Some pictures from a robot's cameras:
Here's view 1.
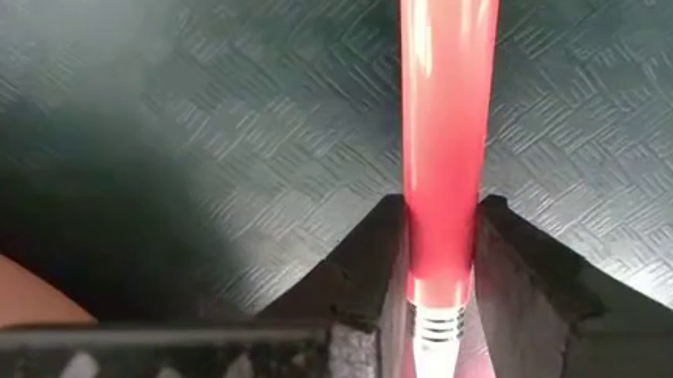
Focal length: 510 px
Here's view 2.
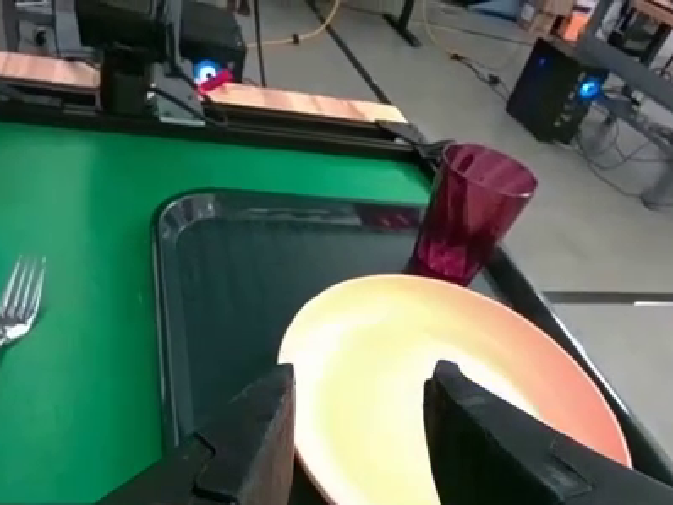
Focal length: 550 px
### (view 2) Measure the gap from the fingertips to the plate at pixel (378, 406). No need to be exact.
Approx. 29 cm

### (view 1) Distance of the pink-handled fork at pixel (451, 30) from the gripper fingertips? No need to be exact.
Approx. 4 cm

